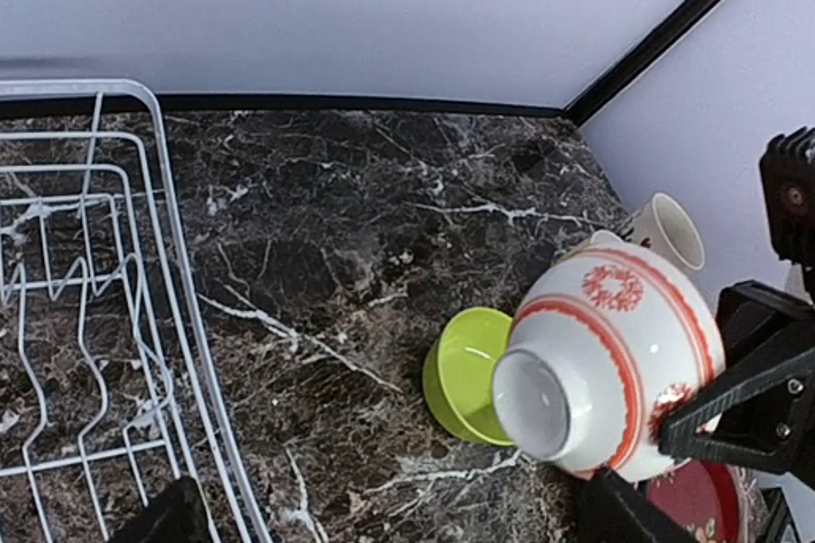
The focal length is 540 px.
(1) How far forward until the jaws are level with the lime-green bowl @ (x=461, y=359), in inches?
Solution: 11.4
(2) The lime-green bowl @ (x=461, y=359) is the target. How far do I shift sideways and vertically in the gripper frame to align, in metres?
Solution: right 0.061, then down 0.198
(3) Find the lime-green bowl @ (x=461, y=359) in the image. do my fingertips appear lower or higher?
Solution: lower
